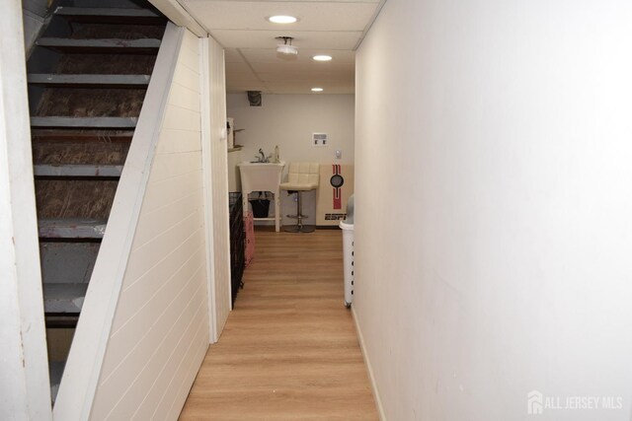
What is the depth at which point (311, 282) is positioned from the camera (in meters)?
4.99

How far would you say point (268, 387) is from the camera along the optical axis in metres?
2.96

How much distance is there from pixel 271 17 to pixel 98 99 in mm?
1071

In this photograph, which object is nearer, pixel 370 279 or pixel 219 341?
pixel 370 279

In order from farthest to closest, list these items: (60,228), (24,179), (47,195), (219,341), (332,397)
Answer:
(219,341), (332,397), (47,195), (60,228), (24,179)

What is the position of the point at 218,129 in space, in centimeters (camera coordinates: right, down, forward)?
(-74, -62, 365)

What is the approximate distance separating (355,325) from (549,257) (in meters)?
3.08

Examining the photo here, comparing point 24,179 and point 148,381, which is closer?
point 24,179

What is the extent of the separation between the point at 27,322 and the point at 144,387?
995 millimetres

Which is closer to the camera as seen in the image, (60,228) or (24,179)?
(24,179)

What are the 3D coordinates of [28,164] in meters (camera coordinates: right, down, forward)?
(-0.70, -0.11, 1.16)

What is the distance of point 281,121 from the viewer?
25.7 feet

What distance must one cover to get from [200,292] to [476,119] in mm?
2503

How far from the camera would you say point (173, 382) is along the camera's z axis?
2.50 m

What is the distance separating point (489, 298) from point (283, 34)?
8.52 ft

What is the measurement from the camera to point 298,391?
115 inches

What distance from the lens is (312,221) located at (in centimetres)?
802

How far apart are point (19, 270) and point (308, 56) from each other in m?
3.36

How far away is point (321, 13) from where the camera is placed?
104 inches

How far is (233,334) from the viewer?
3.72 m

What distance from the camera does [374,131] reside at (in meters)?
2.72

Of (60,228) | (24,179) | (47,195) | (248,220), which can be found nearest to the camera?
(24,179)

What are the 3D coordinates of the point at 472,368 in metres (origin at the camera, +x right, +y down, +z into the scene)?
(0.38, 0.38, 1.16)
